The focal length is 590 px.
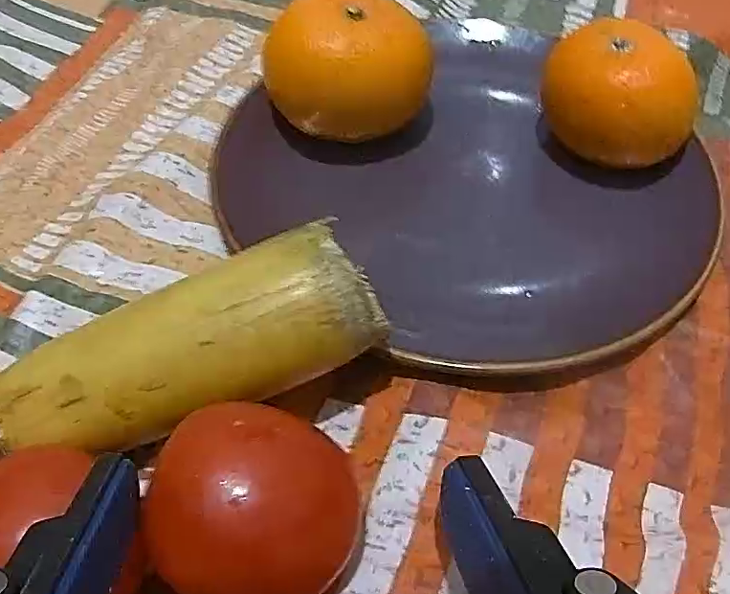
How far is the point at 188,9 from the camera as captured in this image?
1.010 ft

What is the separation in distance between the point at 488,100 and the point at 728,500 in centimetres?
18.6

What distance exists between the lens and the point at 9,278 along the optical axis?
7.68 inches

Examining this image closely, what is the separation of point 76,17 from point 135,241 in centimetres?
21.4

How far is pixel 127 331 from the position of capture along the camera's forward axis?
5.33 inches

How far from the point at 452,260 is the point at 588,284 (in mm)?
47

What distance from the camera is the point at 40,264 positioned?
19.8cm

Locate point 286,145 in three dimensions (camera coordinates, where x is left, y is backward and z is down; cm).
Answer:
(3.1, -23.2, -6.1)

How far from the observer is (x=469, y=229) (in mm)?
205

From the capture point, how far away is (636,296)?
0.171 meters

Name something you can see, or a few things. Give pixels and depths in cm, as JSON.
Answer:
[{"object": "purple plate", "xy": [476, 243], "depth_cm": 20.1}]

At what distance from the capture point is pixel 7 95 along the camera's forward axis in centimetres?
27.3

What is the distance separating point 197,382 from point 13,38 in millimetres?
293

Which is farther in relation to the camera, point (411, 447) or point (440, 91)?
point (440, 91)

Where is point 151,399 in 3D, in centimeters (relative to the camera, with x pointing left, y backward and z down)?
(5.0, -13.1, 2.4)

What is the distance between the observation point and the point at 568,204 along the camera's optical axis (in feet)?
0.689

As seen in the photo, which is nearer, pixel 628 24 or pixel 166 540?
pixel 166 540

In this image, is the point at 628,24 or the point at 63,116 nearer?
the point at 628,24
